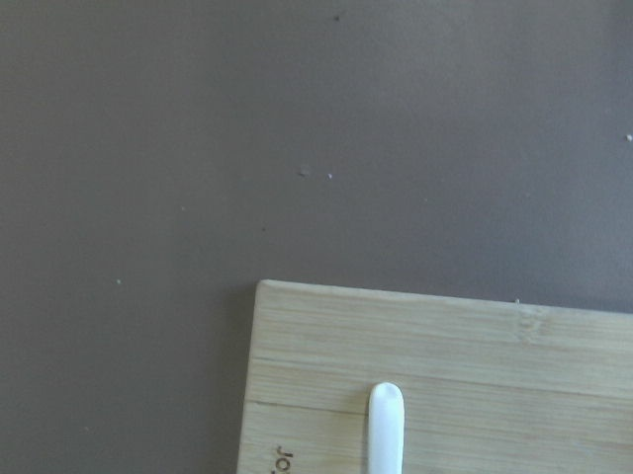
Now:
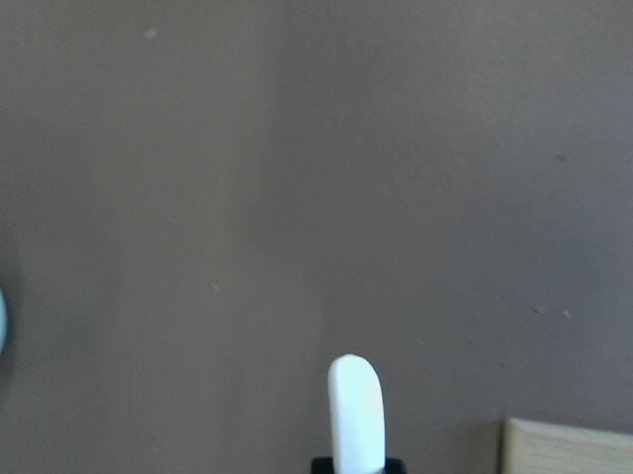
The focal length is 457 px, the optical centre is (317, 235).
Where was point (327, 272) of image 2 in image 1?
[90, 135]
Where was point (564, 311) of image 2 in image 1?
[326, 172]
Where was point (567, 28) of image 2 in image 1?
out of view
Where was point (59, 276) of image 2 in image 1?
out of view
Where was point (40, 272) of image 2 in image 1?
out of view
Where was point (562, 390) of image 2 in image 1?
[319, 251]
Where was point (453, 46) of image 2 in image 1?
out of view
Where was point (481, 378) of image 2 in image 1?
[242, 242]
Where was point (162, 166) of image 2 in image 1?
out of view
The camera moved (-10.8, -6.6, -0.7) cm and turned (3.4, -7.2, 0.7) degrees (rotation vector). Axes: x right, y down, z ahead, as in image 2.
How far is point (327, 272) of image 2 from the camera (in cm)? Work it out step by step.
In image 1: (90, 135)
Lens distortion: small
Without the rotation = (90, 135) rotated by (-3.4, 7.2, -0.7) degrees = (159, 170)
Shift in x = 159 - 327 = -168 px
Pixels from centre = 159 - 317 = -158 px
Depth = (focal length * move right - pixels from centre * move ahead) / shift = (457 * (-10.8) - (-158) * (-0.7)) / (-168) = (-4935.6 - 110.6) / (-168) = -5046.2 / (-168) = 30.0 cm
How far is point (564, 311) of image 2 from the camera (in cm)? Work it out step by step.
In image 1: (326, 172)
Lens distortion: small
Without the rotation = (326, 172) rotated by (-3.4, 7.2, -0.7) degrees = (383, 199)
Shift in x = 383 - 564 = -181 px
Pixels from centre = 383 - 317 = 66 px
Depth = (focal length * move right - pixels from centre * move ahead) / shift = (457 * (-10.8) - 66 * (-0.7)) / (-181) = (-4935.6 - (-46.2)) / (-181) = -4889.4 / (-181) = 27.0 cm
